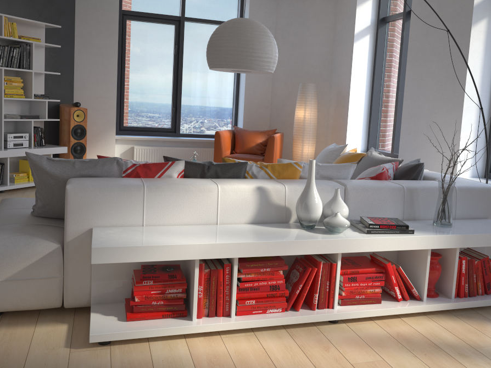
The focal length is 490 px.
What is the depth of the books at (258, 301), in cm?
268.3
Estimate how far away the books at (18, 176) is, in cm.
599.4
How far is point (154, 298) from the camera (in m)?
2.557
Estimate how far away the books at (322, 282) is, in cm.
280.3
